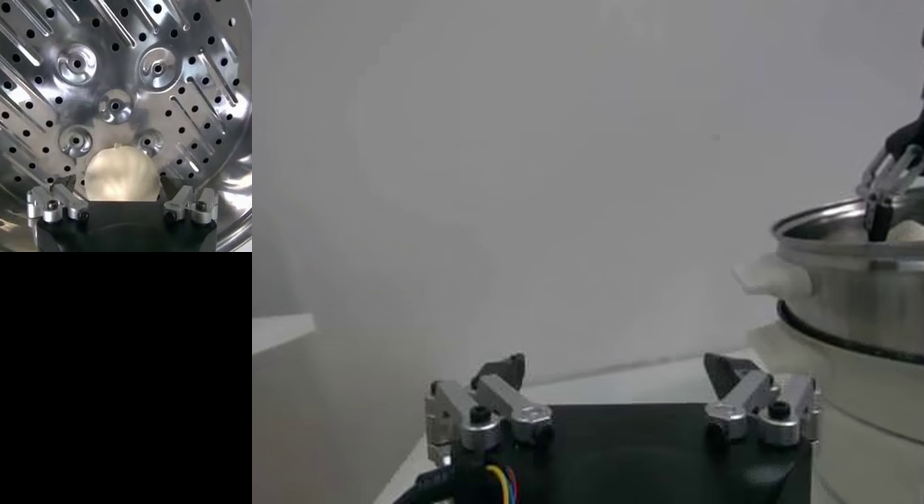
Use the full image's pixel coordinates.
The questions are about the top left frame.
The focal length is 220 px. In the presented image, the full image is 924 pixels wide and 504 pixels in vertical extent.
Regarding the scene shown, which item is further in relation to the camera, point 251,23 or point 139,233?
point 251,23

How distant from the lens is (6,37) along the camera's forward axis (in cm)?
17.5

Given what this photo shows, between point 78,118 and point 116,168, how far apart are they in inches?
2.53

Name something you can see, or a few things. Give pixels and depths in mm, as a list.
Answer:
- baozi (120, 176): 226 mm

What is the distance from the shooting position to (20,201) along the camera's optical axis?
0.23m

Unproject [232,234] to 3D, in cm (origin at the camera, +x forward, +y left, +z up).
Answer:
(20.0, -9.2, -9.4)

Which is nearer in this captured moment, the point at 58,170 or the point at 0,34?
the point at 0,34

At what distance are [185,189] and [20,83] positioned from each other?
0.17 meters

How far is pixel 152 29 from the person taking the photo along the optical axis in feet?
0.64

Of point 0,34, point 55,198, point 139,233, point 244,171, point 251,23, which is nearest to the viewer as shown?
point 139,233

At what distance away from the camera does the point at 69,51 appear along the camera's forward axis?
0.618 ft

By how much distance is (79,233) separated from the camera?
128 millimetres

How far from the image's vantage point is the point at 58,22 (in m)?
0.18

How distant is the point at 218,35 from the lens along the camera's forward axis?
20.5 cm

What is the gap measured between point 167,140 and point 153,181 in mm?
44

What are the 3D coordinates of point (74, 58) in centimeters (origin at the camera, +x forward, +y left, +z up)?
(19.1, 4.5, 5.8)

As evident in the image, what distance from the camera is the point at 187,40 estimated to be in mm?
202

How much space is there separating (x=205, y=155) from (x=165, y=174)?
0.05 metres
